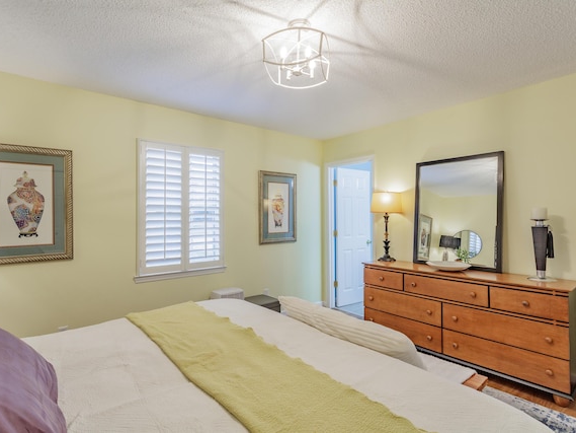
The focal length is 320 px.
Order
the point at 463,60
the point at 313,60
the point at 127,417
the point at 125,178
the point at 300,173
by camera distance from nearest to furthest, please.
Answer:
the point at 127,417
the point at 313,60
the point at 463,60
the point at 125,178
the point at 300,173

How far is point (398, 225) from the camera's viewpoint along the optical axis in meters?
3.97

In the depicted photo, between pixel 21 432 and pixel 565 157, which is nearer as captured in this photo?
pixel 21 432

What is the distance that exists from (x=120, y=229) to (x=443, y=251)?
11.0 ft

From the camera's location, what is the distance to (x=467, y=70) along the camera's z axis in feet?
8.54

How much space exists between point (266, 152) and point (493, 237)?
2739 mm

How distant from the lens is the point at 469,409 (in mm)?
1158

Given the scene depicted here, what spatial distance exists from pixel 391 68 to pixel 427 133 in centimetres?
138

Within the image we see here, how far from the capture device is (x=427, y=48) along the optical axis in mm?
2253

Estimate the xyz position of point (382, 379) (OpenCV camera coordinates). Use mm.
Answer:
(396, 688, 1363)

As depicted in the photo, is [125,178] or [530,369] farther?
[125,178]

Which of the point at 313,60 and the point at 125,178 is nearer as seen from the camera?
the point at 313,60

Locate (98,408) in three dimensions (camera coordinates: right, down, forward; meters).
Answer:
(-0.69, 0.70, 1.14)

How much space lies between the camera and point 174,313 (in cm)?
220

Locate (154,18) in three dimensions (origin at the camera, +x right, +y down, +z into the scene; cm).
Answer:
(-79, -117, 186)

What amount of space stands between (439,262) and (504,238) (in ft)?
2.00

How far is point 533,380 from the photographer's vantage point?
8.12ft

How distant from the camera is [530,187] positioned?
296 centimetres

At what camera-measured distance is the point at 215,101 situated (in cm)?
322

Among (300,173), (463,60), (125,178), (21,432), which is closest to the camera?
(21,432)

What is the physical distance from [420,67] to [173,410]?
2.75 meters

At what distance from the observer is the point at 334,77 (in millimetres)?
2701

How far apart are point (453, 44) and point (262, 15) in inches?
51.6
